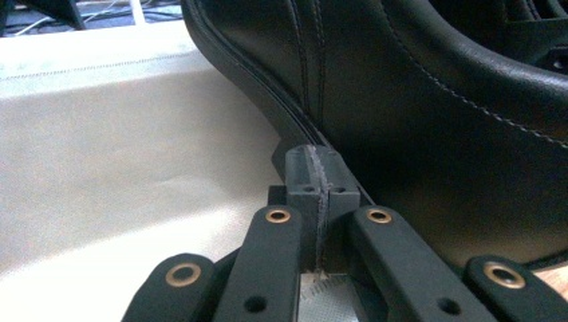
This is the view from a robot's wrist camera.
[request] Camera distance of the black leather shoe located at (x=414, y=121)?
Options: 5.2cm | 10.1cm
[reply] 10.1cm
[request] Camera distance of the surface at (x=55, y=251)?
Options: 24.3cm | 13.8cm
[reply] 13.8cm
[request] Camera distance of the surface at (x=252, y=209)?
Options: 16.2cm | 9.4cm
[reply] 16.2cm
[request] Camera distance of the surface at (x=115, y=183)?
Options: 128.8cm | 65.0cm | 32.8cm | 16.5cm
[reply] 16.5cm
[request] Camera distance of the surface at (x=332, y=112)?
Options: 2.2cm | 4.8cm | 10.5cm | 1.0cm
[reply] 10.5cm
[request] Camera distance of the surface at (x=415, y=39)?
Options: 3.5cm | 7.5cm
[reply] 7.5cm
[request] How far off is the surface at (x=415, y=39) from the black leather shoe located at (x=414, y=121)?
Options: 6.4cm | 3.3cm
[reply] 3.3cm
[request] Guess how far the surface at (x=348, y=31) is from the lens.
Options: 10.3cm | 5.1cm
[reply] 10.3cm
